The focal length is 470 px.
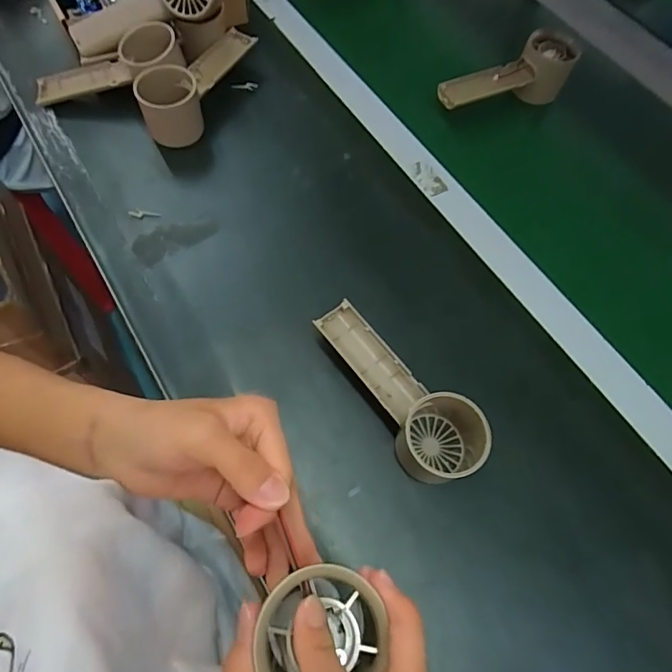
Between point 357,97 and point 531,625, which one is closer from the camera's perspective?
point 531,625

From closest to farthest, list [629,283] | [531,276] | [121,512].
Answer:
1. [121,512]
2. [531,276]
3. [629,283]

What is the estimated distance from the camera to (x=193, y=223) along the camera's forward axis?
1.430 feet

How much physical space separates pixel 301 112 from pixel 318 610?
46.7 centimetres

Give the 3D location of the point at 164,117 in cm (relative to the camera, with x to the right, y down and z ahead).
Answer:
(-17.6, -22.4, 47.2)

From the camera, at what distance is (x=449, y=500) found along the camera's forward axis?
36.0 centimetres

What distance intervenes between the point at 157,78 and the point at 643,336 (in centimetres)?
72.3

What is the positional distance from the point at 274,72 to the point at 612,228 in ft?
1.63

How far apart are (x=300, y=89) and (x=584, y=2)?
433mm

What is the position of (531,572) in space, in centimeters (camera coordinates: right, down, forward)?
(14.0, 16.9, 34.0)

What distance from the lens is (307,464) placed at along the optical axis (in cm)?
36.2

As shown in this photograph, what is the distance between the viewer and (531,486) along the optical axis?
1.188 ft

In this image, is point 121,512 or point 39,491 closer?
point 39,491

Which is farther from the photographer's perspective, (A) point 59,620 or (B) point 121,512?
(B) point 121,512

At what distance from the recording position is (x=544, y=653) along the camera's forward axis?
31.8cm

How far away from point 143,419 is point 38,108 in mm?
415

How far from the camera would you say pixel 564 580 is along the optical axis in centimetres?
33.7

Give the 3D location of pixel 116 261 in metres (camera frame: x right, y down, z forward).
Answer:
(-0.200, -0.068, 0.418)

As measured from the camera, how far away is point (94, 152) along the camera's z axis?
0.46 m

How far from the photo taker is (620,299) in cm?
69.9

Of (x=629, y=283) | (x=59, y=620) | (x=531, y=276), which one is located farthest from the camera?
(x=629, y=283)

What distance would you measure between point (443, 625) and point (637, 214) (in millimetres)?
587

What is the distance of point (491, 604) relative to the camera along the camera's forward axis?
1.086 ft
